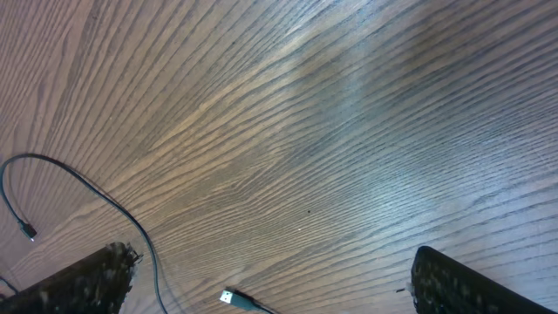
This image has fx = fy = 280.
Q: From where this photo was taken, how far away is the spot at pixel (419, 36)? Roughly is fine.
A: 6 inches
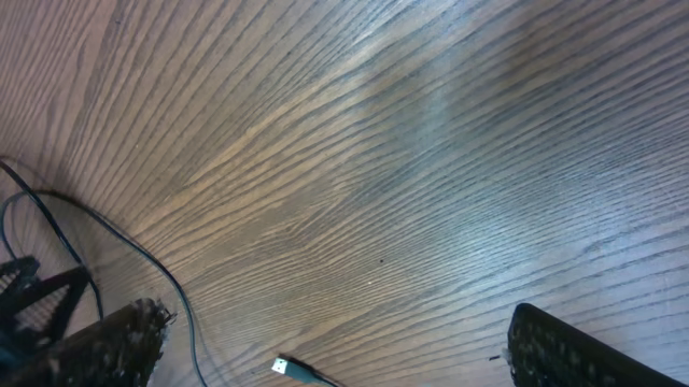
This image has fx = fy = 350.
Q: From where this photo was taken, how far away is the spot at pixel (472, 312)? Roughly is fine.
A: 10 inches
